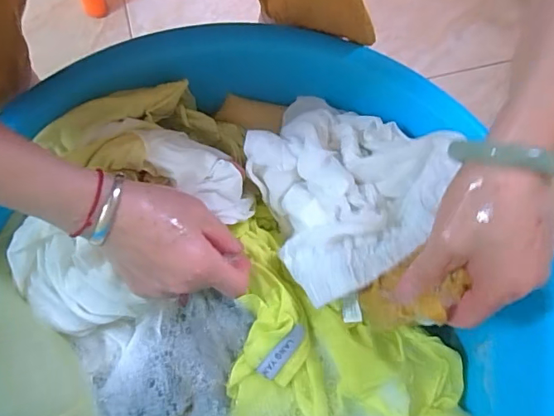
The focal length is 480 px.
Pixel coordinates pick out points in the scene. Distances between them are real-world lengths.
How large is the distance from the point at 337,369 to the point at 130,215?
21.2cm

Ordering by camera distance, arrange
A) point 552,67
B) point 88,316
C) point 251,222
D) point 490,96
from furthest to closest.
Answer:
1. point 490,96
2. point 251,222
3. point 88,316
4. point 552,67

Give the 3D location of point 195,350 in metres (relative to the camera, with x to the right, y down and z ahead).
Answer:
(-0.071, 0.124, 0.420)

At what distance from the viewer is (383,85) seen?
1.447ft

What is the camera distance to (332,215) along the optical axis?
399 millimetres

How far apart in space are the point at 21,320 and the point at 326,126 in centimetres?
30.6

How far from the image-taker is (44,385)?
39.1 cm

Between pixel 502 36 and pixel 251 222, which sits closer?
pixel 251 222

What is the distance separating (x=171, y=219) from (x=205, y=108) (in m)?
0.174

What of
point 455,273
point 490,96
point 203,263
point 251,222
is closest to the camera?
point 455,273

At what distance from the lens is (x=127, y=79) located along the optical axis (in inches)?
17.50

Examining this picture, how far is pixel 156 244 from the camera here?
341 mm

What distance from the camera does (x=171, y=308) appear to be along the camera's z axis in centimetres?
42.1

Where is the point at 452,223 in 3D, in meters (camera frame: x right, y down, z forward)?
(0.104, 0.009, 0.286)

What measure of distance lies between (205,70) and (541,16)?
0.950ft

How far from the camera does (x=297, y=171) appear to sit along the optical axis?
16.31 inches

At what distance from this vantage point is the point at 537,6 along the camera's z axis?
28.1cm

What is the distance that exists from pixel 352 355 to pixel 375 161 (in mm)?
160

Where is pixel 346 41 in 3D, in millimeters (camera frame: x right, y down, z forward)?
(63, -150, 436)

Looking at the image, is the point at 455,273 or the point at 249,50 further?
the point at 249,50

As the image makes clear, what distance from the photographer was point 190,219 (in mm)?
354

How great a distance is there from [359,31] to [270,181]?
0.149 meters
